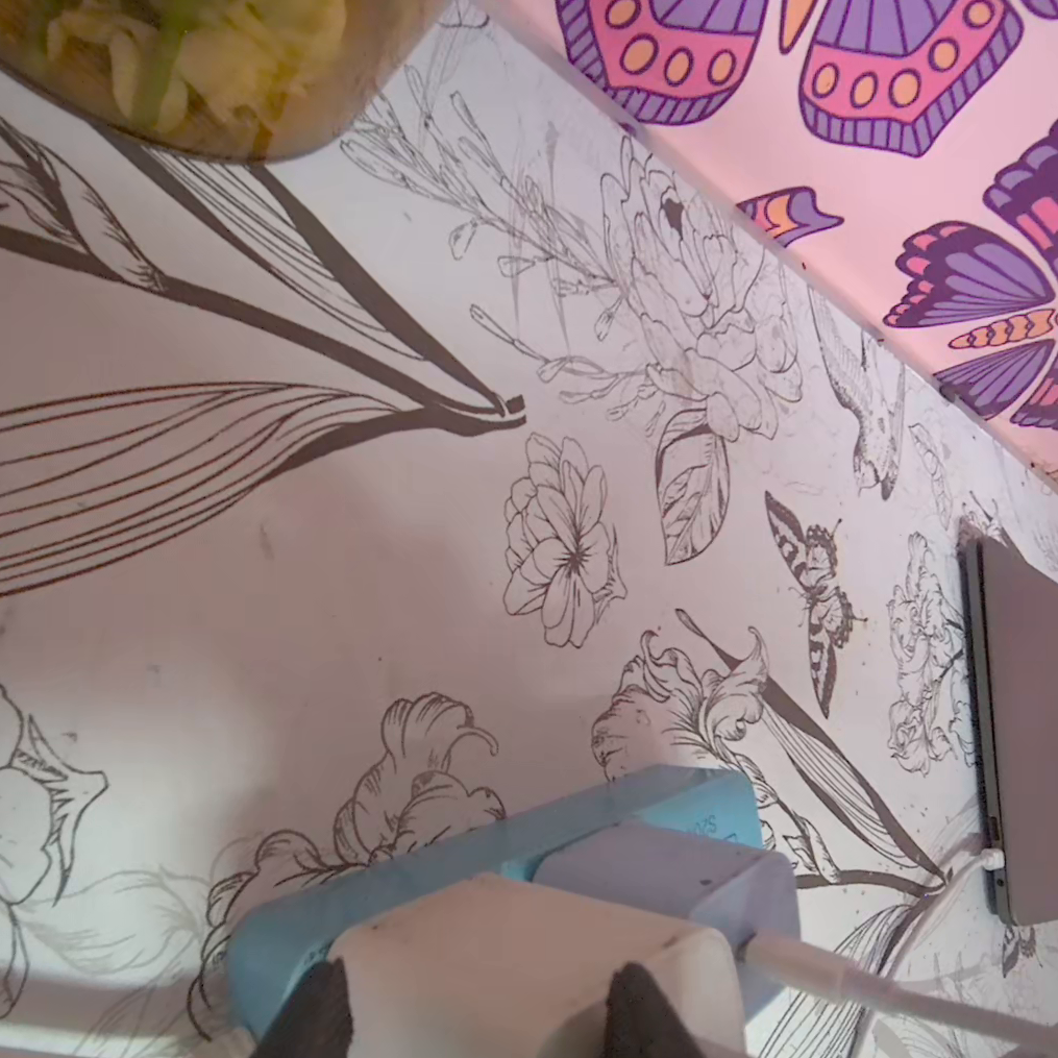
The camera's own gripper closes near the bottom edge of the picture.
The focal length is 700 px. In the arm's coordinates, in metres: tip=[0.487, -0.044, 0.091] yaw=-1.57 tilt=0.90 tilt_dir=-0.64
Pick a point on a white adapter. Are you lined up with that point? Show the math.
White adapter: pixel (481, 968)
Spot straight below the gripper: (451, 991)
Gap right in the picture ≈ 0.008 m
Gap up in the picture ≈ 0.001 m
Picture right, in the arm's axes = (cos(yaw), sin(yaw)) = (cos(-1.57), sin(-1.57)) = (0.001, -1.000)
Picture up, in the arm's axes = (-sin(yaw), cos(yaw)) = (1.000, 0.001)
Move = gap right · picture right + gap up · picture up = 0.008 · (0.001, -1.000) + 0.001 · (1.000, 0.001) = (0.001, -0.008) m
Target = tip + move = (0.487, -0.044) + (0.001, -0.008) = (0.488, -0.052) m
Length of the move = √(0.001² + (-0.008)²) = 0.008 m
Lined up (within 0.02 m)? 0.008 < 0.02, so yes
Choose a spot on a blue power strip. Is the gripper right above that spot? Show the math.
Blue power strip: pixel (682, 798)
Spot straight below the gripper: (451, 991)
Gap right in the picture ≈ 0.110 m
Gap up in the picture ≈ 0.021 m
Picture right, in the arm's axes = (cos(yaw), sin(yaw)) = (cos(-1.57), sin(-1.57)) = (0.001, -1.000)
Picture up, in the arm's axes = (-sin(yaw), cos(yaw)) = (1.000, 0.001)
Move = gap right · picture right + gap up · picture up = 0.110 · (0.001, -1.000) + 0.021 · (1.000, 0.001) = (0.021, -0.110) m
Target = tip + move = (0.487, -0.044) + (0.021, -0.110) = (0.508, -0.154) m
Length of the move = √(0.021² + (-0.110)²) = 0.112 m
Lined up (within 0.02 m)? 0.112 ≥ 0.02, so no
